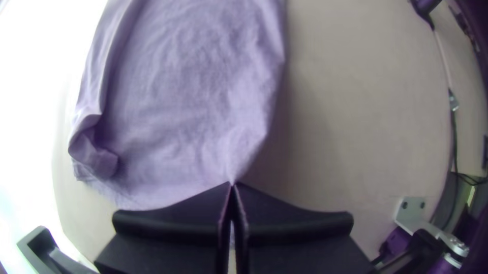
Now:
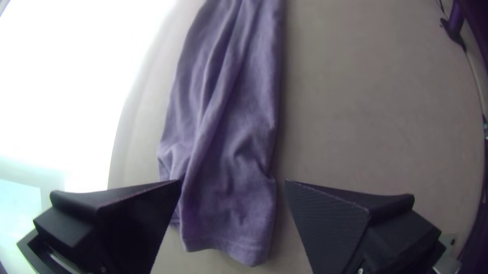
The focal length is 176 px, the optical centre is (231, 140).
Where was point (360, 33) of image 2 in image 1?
out of view
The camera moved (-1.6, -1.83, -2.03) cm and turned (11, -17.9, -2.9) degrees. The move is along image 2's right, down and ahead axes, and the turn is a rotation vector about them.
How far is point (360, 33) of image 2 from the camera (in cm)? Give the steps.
In image 1: out of view, so can't triangulate
Estimated depth ≈ 14.1 cm
